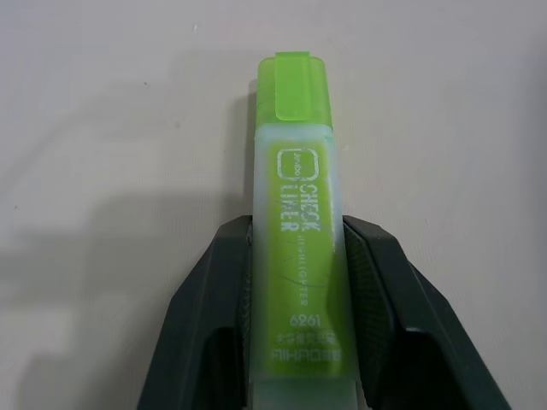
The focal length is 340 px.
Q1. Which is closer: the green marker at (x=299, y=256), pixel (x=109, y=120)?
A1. It looks like the green marker at (x=299, y=256) is nearer.

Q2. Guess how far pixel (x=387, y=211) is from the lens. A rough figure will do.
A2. I'd say 0.10 metres.

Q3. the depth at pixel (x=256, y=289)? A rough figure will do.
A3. 0.08 metres or so.

